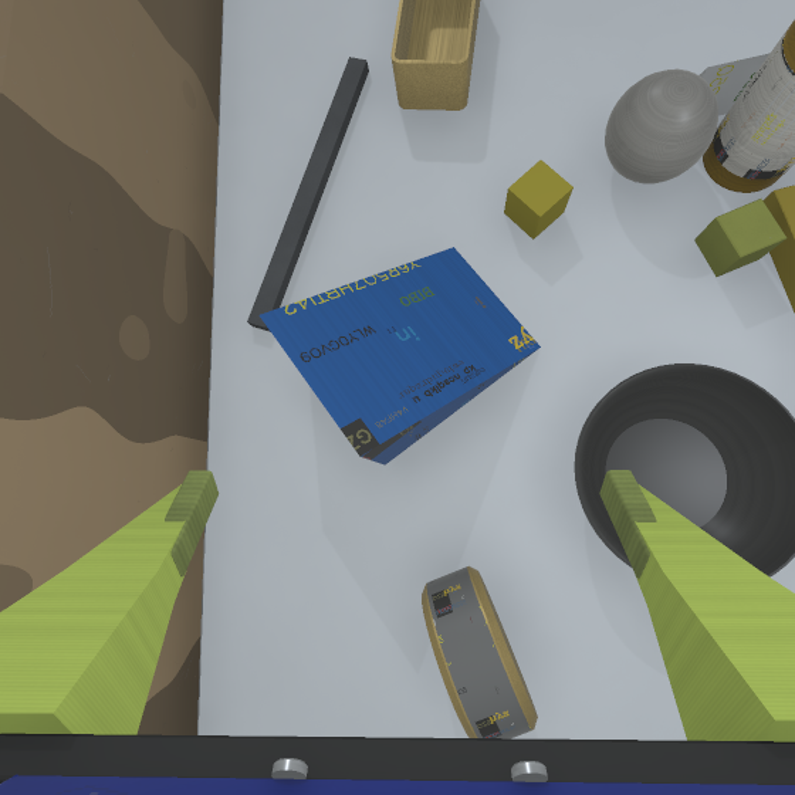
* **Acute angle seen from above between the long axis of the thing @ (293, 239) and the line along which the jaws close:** 72°
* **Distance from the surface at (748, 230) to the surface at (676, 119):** 8.3cm
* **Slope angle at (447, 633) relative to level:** 31°
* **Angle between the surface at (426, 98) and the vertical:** 0°
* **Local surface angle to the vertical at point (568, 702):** 90°
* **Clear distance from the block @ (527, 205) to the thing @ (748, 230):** 9.1cm
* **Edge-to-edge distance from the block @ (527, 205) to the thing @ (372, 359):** 4.5cm
